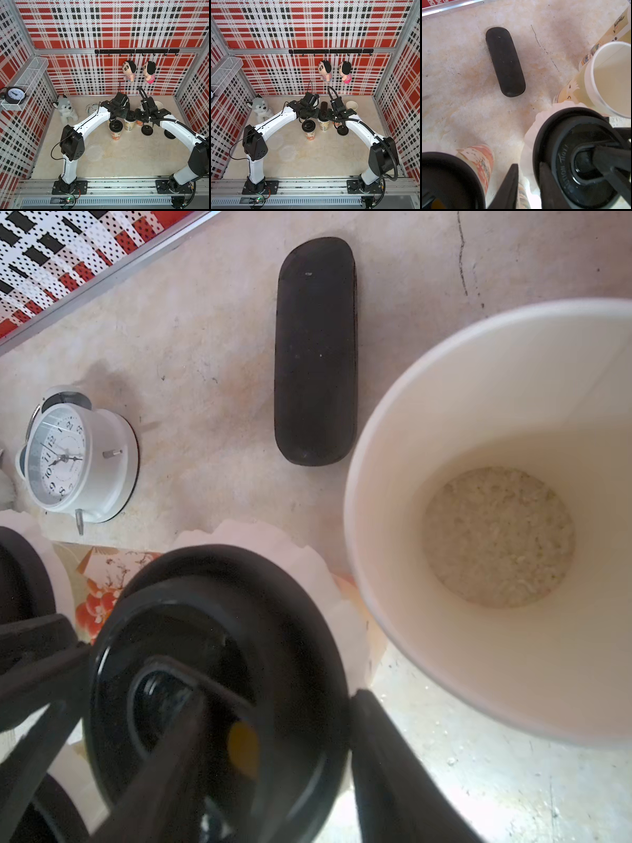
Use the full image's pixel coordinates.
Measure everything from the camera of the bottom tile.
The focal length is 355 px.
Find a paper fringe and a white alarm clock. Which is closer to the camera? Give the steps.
Paper fringe: at (25, 522), depth ≈ 17.6 cm
White alarm clock: at (75, 458), depth ≈ 35.3 cm
Depths: 17.6 < 35.3
Closer: paper fringe
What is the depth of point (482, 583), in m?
0.186
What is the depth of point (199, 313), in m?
0.358
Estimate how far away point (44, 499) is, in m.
0.365
